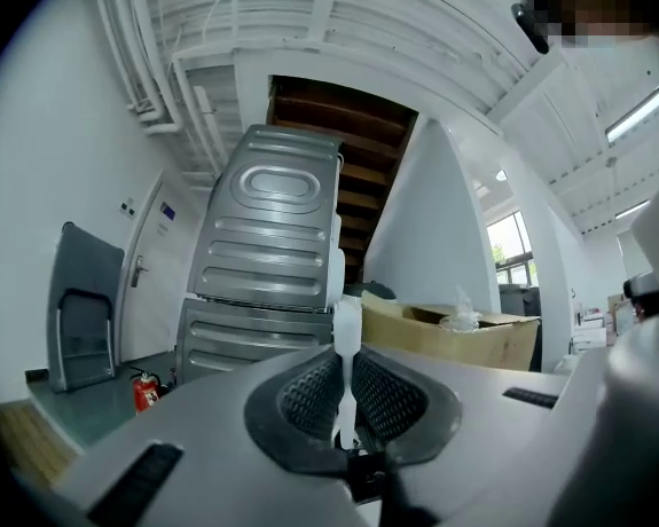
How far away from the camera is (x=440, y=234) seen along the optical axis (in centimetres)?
107.9

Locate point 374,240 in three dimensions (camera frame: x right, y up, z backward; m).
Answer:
(0.619, 0.328, -2.333)

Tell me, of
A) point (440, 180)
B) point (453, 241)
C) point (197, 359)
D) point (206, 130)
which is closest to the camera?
point (197, 359)

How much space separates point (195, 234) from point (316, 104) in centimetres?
225.3

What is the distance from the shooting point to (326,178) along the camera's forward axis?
69.5 centimetres

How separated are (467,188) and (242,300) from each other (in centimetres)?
132.4

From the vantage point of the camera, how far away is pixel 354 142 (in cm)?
135.6

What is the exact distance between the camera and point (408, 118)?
1217mm

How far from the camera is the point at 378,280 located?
2031mm

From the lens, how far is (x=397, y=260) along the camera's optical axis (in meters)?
1.66

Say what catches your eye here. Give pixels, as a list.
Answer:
- stick [346, 333]

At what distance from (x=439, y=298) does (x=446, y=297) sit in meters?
0.06

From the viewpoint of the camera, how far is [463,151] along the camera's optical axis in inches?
54.09

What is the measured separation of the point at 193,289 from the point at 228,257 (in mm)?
162

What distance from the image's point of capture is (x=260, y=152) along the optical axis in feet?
2.17

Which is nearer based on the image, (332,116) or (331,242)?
(331,242)

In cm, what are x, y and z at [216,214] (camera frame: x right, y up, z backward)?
(-41.6, 17.7, -56.5)

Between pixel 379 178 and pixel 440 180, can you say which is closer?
pixel 440 180
